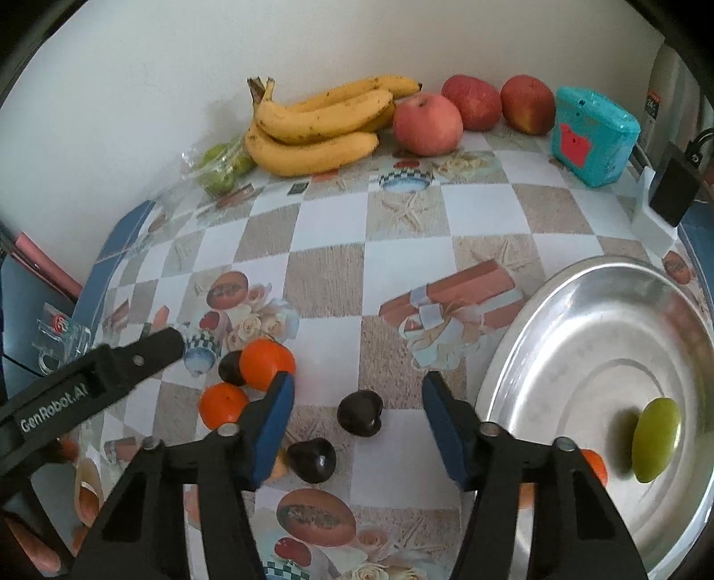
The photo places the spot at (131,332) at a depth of 10.2 inches.
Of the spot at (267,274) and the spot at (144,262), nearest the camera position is the spot at (267,274).
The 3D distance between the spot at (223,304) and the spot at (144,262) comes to 8.5 inches.
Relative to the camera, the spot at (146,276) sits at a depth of 11.5 inches.
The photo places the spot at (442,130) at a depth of 8.1 inches.
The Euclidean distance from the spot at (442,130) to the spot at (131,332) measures 16.4 inches.
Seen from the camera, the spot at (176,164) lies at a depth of 13.9 inches.
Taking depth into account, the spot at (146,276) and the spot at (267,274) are 8.7 inches apart.
